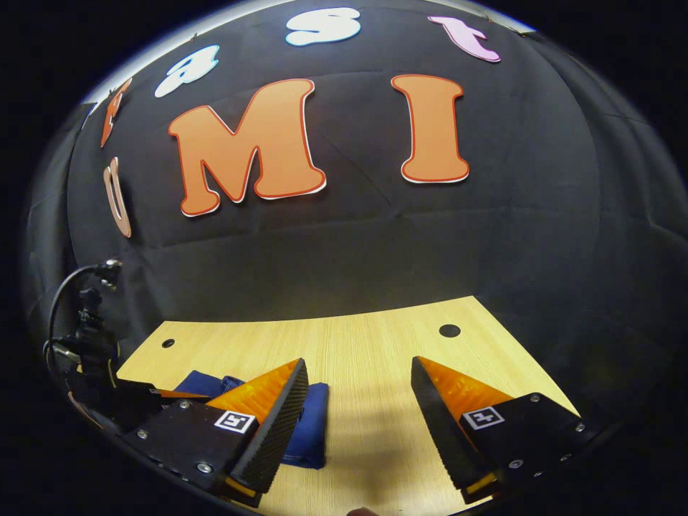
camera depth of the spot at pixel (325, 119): 38.5 cm
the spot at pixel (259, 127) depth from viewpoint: 38.6 cm
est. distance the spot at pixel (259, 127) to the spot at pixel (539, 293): 98.8 cm
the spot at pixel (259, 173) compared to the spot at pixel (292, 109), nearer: the spot at pixel (292, 109)
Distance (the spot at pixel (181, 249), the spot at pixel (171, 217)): 10.6 cm
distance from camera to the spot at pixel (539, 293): 58.0 cm
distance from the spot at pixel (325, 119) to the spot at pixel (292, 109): 7.3 cm
